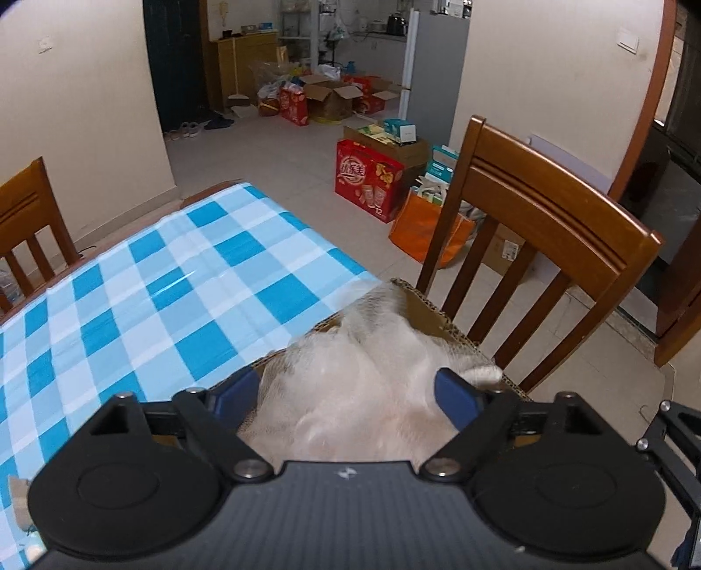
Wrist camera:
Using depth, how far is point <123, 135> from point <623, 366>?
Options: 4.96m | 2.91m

2.91m

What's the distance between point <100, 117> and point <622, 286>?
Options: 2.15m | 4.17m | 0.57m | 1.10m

2.15m

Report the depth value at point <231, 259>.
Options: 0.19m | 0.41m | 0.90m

0.41m

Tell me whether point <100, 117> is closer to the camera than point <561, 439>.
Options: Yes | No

No

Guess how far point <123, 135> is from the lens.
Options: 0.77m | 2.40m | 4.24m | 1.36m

1.36m

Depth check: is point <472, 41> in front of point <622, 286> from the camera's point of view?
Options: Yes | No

No

